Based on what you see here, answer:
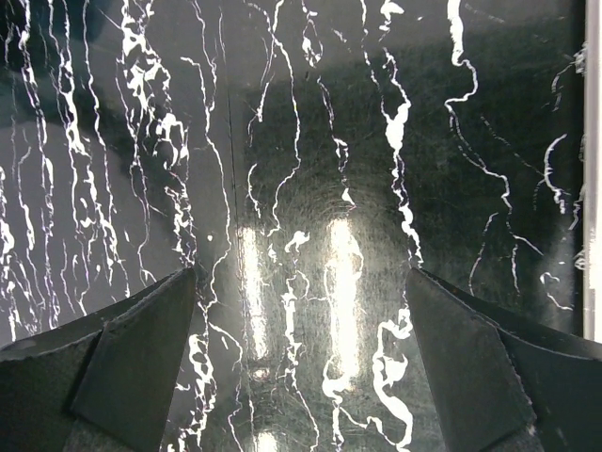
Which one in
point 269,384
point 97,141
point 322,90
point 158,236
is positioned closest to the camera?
point 322,90

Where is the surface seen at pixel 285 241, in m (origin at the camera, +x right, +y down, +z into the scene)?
(-0.014, 0.008, 0.270)

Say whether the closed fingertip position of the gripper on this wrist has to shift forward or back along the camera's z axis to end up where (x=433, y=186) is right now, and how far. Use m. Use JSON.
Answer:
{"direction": "forward", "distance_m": 0.070}

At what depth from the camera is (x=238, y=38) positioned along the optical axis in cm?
26.7

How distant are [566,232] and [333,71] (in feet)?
0.542

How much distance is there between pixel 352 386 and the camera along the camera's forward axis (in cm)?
26.0

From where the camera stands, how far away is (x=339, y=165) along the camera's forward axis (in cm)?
24.4

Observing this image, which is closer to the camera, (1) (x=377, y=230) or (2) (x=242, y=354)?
(1) (x=377, y=230)

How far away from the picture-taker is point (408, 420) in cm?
24.4

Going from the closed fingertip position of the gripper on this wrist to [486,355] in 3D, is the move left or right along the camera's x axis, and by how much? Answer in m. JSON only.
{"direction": "right", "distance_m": 0.044}

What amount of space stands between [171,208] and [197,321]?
0.330 ft

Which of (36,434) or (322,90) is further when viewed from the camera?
(322,90)

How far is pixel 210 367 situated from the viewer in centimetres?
32.0

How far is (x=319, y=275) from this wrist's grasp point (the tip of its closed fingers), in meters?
0.113

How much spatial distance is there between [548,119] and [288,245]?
0.572 ft

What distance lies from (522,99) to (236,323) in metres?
0.249

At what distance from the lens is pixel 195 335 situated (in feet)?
1.061

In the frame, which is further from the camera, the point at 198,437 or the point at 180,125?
the point at 198,437

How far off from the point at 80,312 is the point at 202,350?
6.81 inches

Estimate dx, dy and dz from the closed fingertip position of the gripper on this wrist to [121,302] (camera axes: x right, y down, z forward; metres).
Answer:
(-0.050, 0.001, -0.045)

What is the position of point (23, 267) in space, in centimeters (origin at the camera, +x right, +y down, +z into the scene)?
(-33.9, 4.6, 43.9)

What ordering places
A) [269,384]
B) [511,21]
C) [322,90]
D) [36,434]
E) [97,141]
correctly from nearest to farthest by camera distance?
[36,434] < [511,21] < [322,90] < [269,384] < [97,141]

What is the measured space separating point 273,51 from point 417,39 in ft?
0.323

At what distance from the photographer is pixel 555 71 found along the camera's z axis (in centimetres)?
18.6

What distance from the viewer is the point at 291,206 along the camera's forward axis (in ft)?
0.868

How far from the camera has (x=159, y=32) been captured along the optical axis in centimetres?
30.0

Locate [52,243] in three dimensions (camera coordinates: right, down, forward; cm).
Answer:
(-28.2, 1.5, 40.6)
